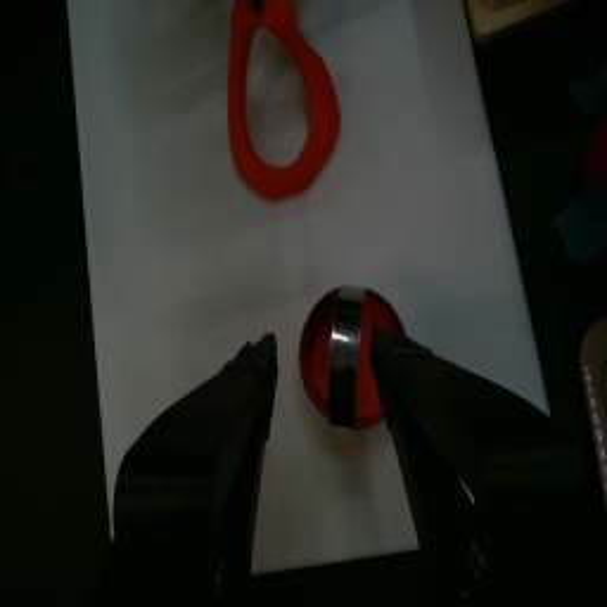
What distance separates the cutter seen at (352, 361) from the camera?
Answer:
around 168 mm
Estimate how far point (461, 186) lies from point (496, 363) in the physical scene.
Answer:
around 80 mm
So how far away from us is point (496, 363) in this picture?
Answer:
around 206 mm
Hey, which is nearer the camera, point (318, 250) or point (167, 430)?
Answer:
point (167, 430)
Which of these two is further from the camera: point (20, 174), point (314, 430)?
Answer:
point (20, 174)
